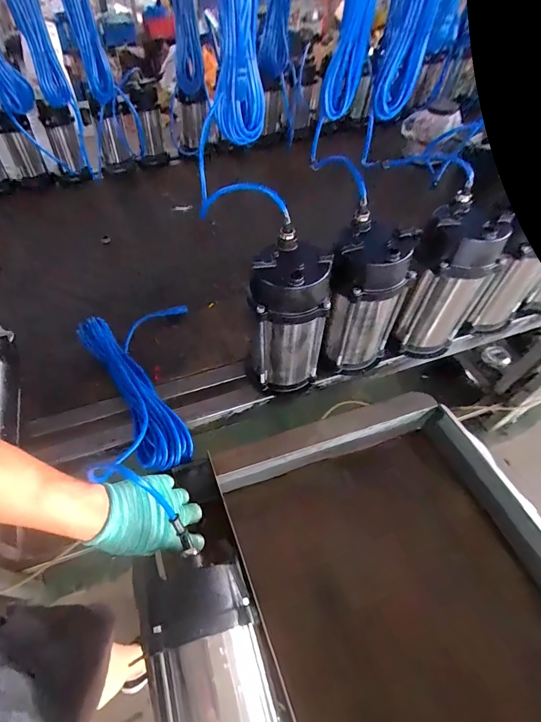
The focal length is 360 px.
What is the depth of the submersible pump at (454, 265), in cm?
63.6
